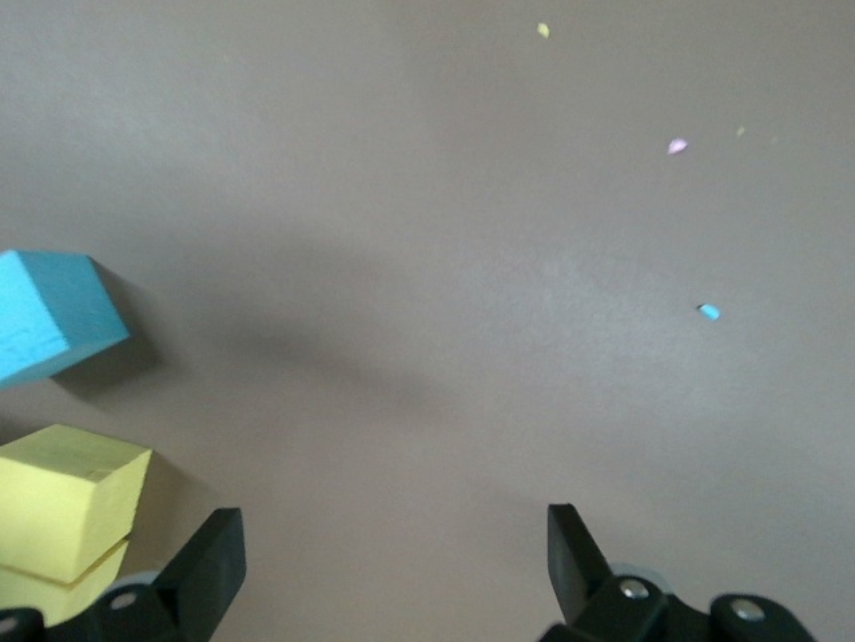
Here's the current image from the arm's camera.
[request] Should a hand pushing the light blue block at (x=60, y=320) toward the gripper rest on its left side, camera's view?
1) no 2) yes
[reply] 2) yes
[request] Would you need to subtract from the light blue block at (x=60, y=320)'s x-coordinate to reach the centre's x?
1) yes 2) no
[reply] 2) no
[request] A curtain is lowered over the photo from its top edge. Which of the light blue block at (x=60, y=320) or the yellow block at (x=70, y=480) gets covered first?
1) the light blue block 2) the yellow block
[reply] 1) the light blue block
